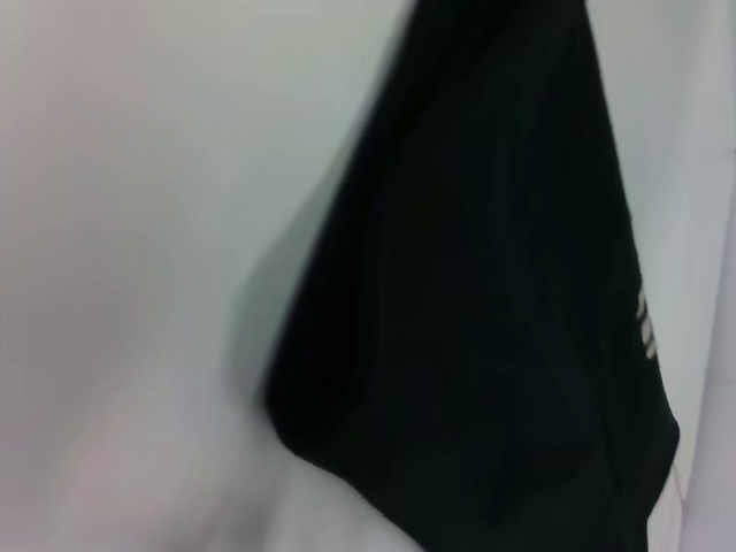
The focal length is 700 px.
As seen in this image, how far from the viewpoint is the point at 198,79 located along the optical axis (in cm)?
15.9

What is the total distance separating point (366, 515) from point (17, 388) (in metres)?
0.14

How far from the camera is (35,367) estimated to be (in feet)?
0.42

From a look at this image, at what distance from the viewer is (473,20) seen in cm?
26.1

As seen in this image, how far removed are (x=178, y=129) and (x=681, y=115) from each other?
691 millimetres

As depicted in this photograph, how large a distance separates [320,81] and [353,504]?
13.0 cm

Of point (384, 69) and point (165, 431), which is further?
point (384, 69)

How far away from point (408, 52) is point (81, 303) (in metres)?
0.15

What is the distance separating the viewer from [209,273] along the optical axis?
0.16 m

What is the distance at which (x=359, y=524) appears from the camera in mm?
227

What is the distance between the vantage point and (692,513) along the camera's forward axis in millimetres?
869

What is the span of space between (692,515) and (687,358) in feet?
0.67

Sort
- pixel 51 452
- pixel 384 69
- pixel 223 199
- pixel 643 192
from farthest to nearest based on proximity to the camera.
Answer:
pixel 643 192, pixel 384 69, pixel 223 199, pixel 51 452

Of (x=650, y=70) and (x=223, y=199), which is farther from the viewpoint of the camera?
(x=650, y=70)

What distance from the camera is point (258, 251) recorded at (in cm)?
17.8

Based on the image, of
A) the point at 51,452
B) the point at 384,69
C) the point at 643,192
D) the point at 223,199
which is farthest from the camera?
the point at 643,192

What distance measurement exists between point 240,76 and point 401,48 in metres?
0.08

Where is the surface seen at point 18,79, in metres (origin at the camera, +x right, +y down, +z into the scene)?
(-0.060, -0.035, 0.123)

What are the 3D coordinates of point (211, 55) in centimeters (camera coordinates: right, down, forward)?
(-3.4, -5.1, 16.2)

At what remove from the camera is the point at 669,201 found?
69.3 centimetres

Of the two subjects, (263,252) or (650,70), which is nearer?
(263,252)

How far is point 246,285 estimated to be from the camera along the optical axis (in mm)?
175

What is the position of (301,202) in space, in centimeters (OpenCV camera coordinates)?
(-1.6, -2.1, 19.2)
